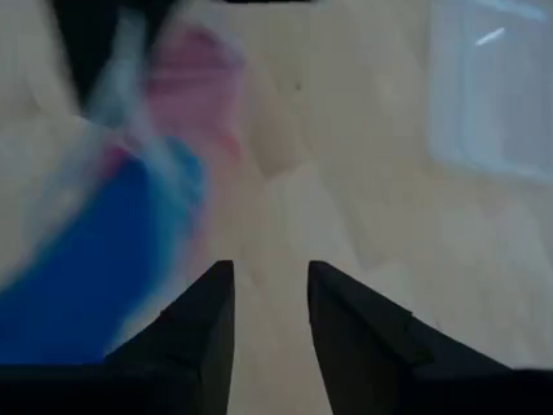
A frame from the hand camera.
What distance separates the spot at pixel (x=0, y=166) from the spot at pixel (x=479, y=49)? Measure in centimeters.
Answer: 41.1cm
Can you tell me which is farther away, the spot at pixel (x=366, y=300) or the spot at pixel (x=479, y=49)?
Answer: the spot at pixel (x=479, y=49)
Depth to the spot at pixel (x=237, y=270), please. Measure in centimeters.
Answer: 31.1cm
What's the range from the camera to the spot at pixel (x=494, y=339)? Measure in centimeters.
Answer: 37.7cm
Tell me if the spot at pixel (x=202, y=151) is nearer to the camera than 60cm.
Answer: yep
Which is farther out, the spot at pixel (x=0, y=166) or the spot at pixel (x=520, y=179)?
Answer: the spot at pixel (x=520, y=179)
